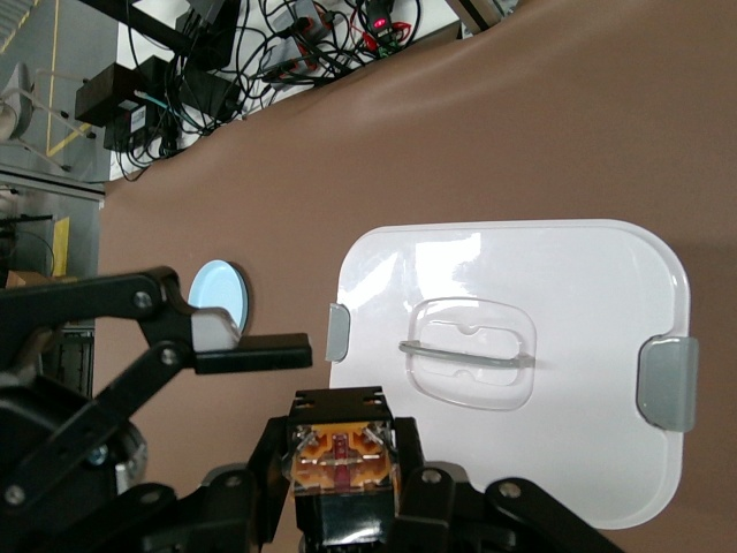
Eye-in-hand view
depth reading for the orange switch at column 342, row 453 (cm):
13.4
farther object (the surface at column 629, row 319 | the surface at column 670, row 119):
surface at column 670, row 119
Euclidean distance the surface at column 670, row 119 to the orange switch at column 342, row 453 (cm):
50.2
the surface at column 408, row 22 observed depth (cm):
67.4
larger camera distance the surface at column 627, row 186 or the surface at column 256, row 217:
surface at column 256, row 217
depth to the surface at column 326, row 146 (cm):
74.7
